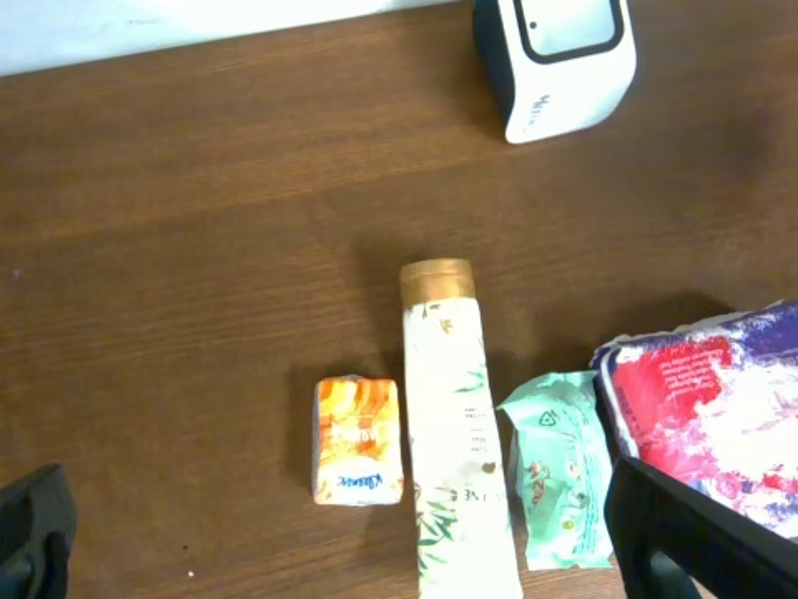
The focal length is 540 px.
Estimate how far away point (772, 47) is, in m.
0.451
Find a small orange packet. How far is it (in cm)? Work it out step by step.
Location: (359, 475)
Endpoints: (358, 376), (358, 504)
Size in the image = 504 − 376 = 128 px
True size ≈ 7.9 cm
Depth = focal length × true size / size in the image = 540 × 7.9 / 128 = 33.3 cm
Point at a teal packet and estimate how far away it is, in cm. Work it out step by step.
Location: (559, 456)
Endpoints: (547, 374), (571, 564)
Size in the image = √((571 − 547)² + (564 − 374)²) = 192 px
True size ≈ 11.0 cm
Depth = focal length × true size / size in the image = 540 × 11.0 / 192 = 30.9 cm
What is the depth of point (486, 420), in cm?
32.6
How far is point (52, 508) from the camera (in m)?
0.089
